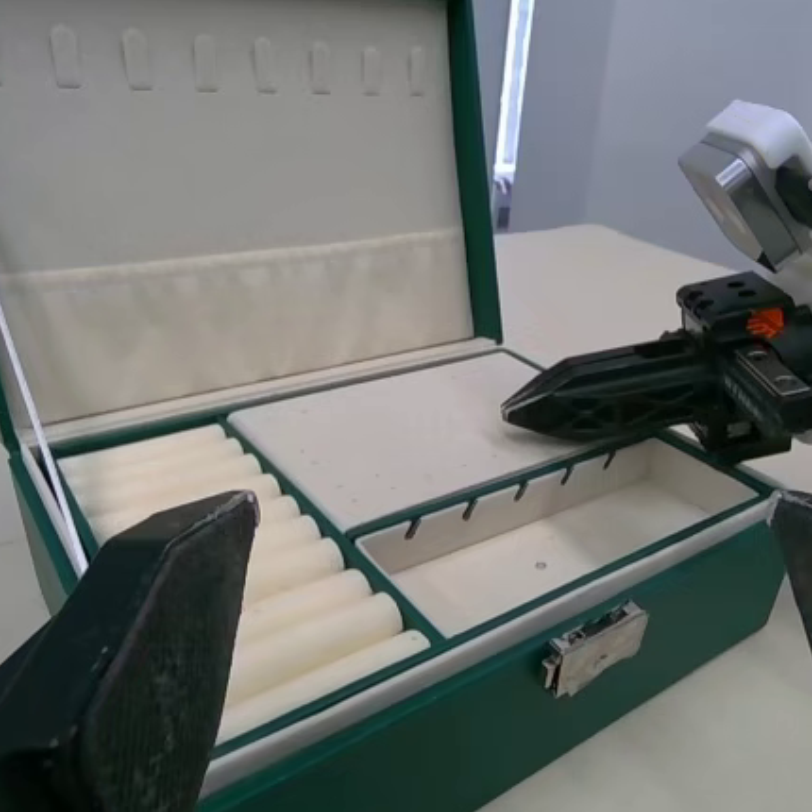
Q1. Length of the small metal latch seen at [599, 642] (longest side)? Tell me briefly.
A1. The overall length of the small metal latch seen at [599, 642] works out to 0.033 metres.

